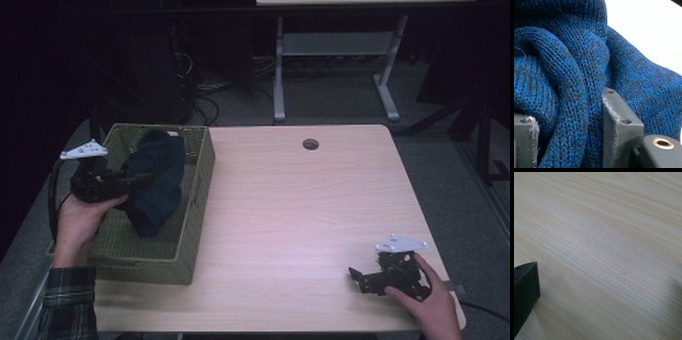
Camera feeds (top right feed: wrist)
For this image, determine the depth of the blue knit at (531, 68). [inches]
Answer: 3.2 inches
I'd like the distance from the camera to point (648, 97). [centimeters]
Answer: 10.5 centimeters
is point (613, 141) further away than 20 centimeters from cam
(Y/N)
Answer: N
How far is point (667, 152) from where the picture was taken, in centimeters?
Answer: 6.9 centimeters
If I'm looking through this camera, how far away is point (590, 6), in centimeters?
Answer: 9.3 centimeters
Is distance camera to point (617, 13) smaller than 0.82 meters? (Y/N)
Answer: Y
